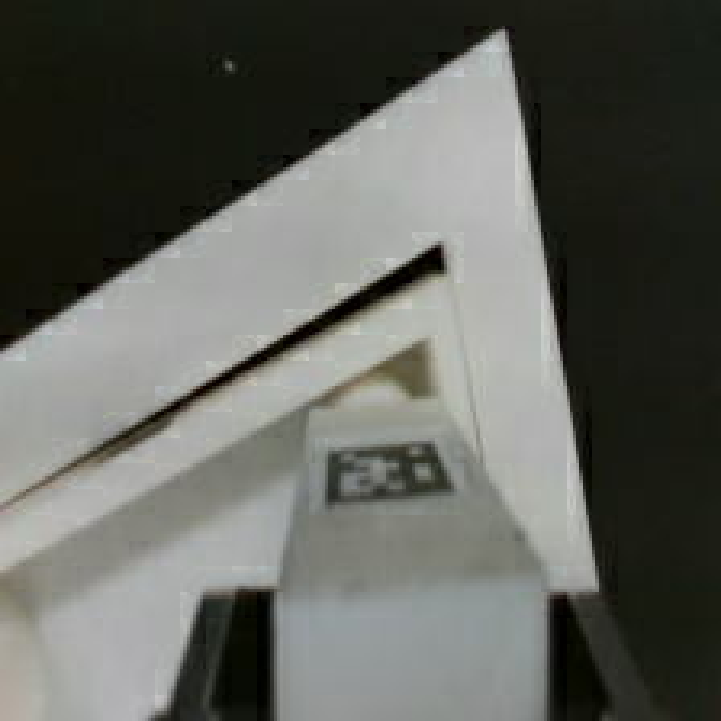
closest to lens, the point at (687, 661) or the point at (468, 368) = the point at (468, 368)
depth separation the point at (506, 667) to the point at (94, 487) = 6.1 cm
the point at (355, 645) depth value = 6.0 cm
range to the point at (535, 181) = 13.4 cm
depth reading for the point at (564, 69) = 13.1 cm
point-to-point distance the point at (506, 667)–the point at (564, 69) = 9.9 cm
